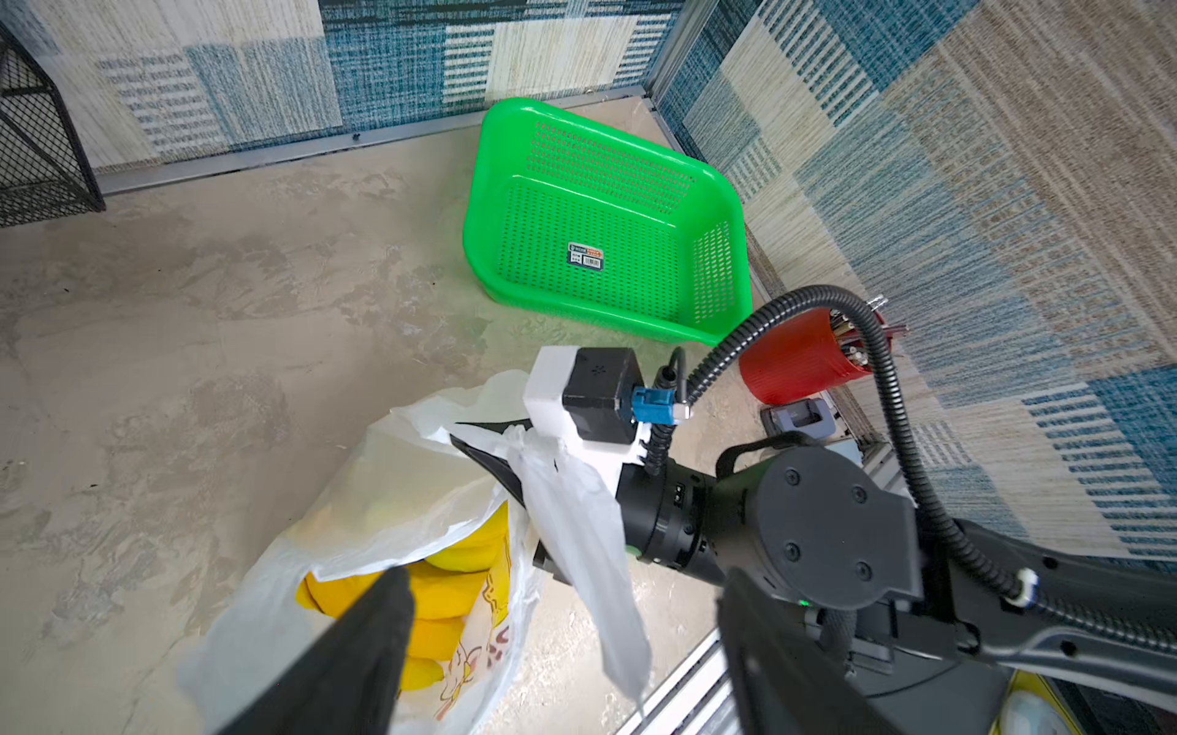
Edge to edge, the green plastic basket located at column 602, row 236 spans 37.3cm.
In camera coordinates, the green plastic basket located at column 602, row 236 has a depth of 61.6cm.
